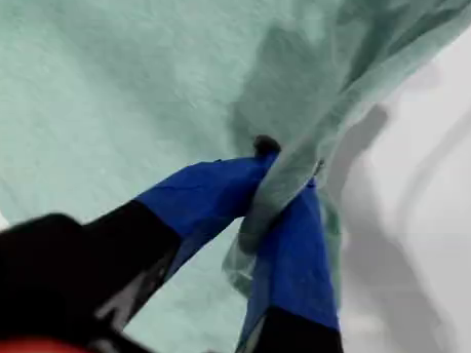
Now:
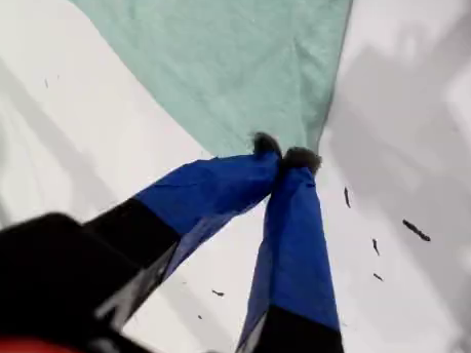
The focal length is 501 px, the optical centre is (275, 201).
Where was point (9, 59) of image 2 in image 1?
out of view
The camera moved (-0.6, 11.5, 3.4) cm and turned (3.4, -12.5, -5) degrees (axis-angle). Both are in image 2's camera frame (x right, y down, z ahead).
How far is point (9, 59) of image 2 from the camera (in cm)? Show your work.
In image 1: out of view, so can't triangulate
Depth ≈ 45.0 cm
